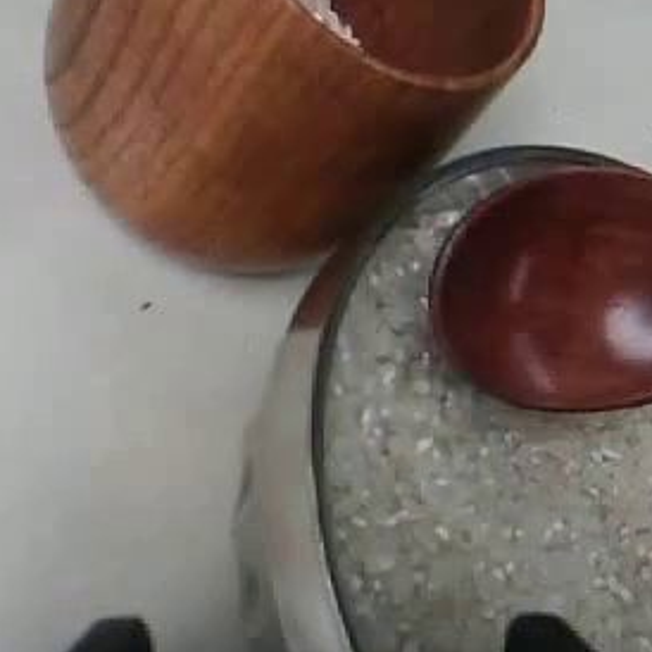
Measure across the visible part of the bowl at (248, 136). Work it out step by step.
Real size ≈ 8.1 cm
Edge pixels: (48, 73), (512, 73)
Size in pixels = 512 - 48 = 464 px
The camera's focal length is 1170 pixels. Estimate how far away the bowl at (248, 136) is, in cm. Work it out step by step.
Depth = focal length × real size / size in pixels = 1170 × 8.1 / 464 = 20.4 cm
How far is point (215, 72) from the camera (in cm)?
18.2
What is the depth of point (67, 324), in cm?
22.2
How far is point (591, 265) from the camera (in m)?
0.196
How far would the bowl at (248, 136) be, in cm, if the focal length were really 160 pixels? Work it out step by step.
Depth = focal length × real size / size in pixels = 160 × 8.1 / 464 = 2.8 cm
